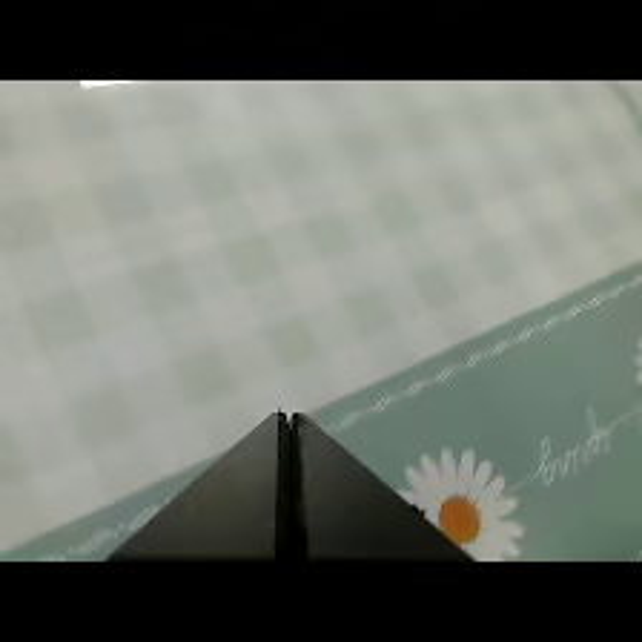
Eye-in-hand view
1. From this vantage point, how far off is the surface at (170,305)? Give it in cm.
The depth is 50 cm.
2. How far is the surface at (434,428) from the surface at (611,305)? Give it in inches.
Best guess: 10 in.
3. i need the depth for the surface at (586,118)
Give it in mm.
Approximately 732 mm.
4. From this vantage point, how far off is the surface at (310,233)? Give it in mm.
Close to 572 mm.
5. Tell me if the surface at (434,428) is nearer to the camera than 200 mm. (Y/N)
N
